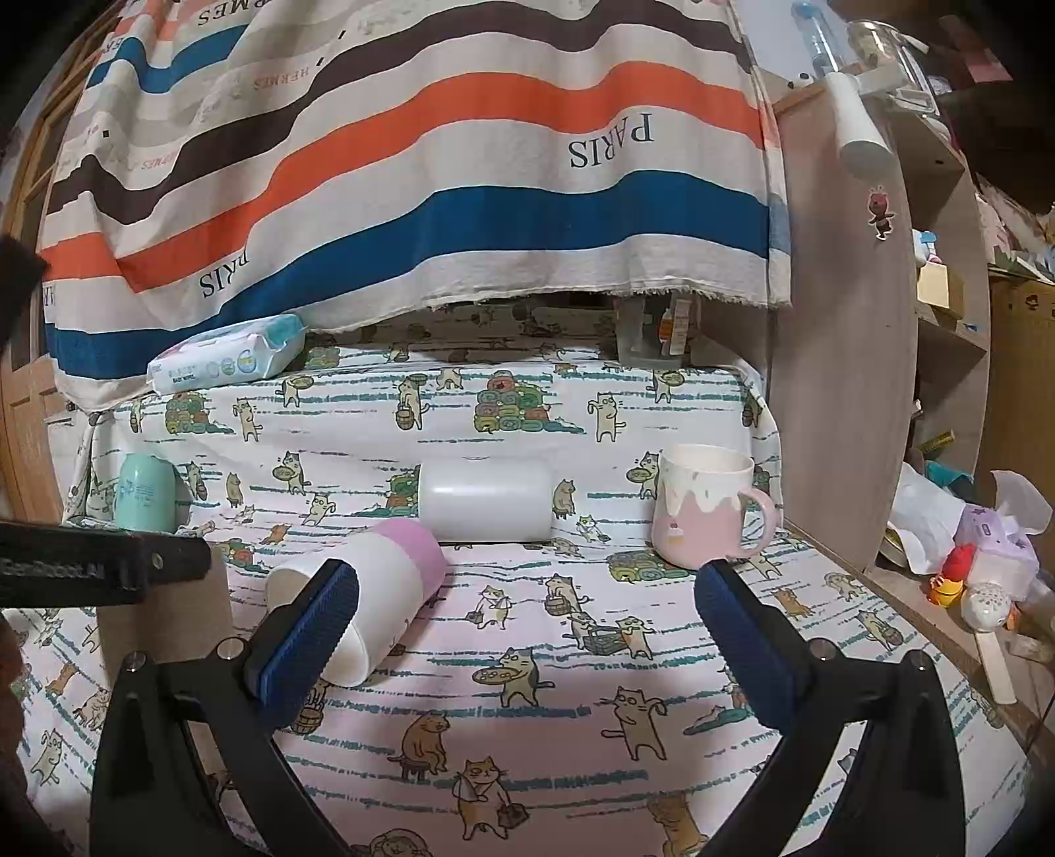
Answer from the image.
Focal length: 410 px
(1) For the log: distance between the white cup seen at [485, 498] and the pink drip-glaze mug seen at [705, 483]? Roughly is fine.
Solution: About 177 millimeters.
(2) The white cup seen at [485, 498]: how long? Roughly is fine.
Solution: About 111 millimeters.
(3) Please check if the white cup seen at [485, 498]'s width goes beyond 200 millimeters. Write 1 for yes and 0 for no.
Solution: 0
